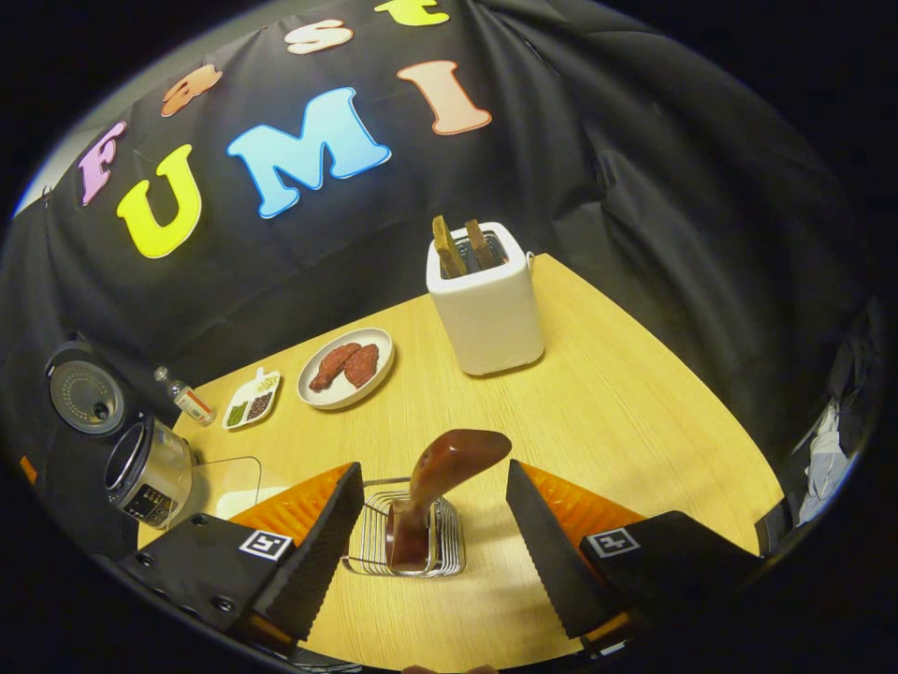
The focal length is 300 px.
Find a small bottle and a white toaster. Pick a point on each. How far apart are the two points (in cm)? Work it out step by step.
Small bottle: at (193, 405), depth ≈ 51.7 cm
White toaster: at (484, 300), depth ≈ 31.6 cm
Gap across the image ≈ 65.1 cm
Depth gap = 51.7 - 31.6 = 20.1 cm
Straight-line distance = √(gap across the image² + depth gap²) = √(65.1² + 20.1²) = 68.1 cm
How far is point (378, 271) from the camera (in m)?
0.691
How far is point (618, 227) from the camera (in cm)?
60.5
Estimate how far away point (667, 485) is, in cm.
18.7
